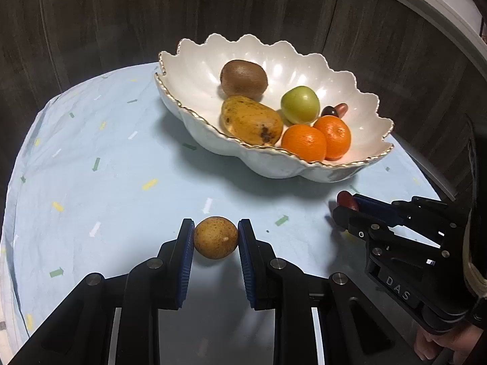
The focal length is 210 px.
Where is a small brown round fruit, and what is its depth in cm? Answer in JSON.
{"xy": [215, 234], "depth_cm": 10.5}
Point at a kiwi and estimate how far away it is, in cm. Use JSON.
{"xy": [241, 78], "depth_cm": 22.4}
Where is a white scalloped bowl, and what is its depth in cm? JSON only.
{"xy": [189, 81], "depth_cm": 24.0}
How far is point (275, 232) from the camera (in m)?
0.157
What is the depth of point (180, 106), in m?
0.149
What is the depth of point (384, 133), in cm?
16.7
